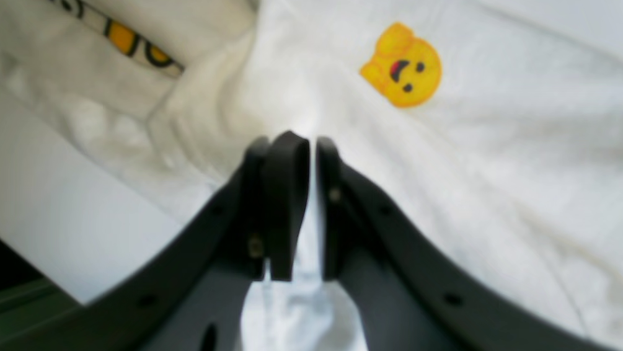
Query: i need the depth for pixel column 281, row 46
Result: 16.1 centimeters
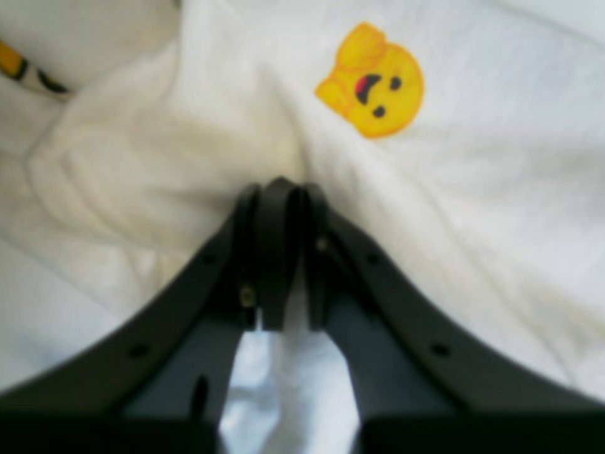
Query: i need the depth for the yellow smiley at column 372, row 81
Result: 12.1 centimeters
